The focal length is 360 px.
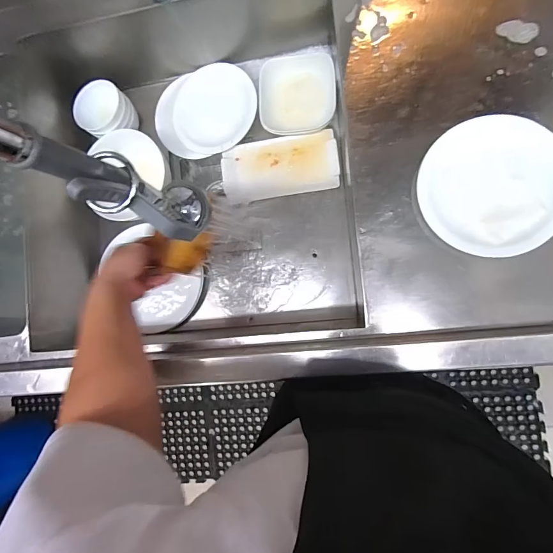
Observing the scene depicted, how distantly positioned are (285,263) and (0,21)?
26.76 inches

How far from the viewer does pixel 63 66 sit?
2.415 ft

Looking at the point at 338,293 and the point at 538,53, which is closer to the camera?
the point at 538,53

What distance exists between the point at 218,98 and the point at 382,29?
0.340m

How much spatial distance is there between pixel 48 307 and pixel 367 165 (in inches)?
23.45

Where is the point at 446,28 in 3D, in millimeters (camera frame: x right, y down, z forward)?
(245, -357, 516)

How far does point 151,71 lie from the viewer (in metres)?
0.772

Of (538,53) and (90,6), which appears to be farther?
(90,6)

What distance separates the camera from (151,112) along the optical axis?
2.565ft

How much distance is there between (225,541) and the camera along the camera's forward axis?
19.2 cm

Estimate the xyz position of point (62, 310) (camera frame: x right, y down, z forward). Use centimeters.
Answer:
(-39.5, 6.2, 66.0)

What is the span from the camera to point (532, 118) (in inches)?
19.49

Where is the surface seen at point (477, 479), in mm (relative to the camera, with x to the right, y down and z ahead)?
(155, 157, 277)

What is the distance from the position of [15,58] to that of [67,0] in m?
0.150

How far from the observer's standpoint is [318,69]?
28.10 inches

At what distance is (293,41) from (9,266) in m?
0.739

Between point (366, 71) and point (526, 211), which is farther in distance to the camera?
point (366, 71)

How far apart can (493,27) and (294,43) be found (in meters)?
0.391

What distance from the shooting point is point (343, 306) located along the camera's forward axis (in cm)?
71.0

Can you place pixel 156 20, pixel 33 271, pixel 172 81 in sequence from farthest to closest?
pixel 172 81
pixel 156 20
pixel 33 271

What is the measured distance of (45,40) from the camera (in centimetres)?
69.2

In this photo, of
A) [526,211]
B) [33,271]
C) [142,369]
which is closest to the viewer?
[142,369]

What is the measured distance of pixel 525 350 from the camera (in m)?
0.433
